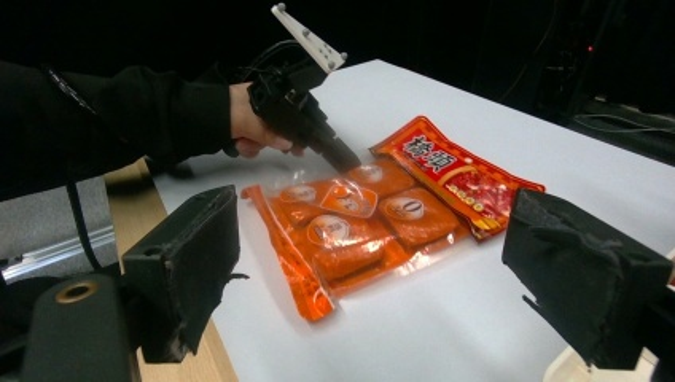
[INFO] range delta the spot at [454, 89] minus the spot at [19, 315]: 28.7 cm.
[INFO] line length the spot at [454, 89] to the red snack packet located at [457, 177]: 30.5 cm.
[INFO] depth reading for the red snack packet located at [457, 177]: 34.2 cm.
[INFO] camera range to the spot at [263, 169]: 42.2 cm.
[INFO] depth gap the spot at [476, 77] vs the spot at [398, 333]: 126.4 cm.
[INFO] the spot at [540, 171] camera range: 39.6 cm.
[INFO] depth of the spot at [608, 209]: 34.2 cm.
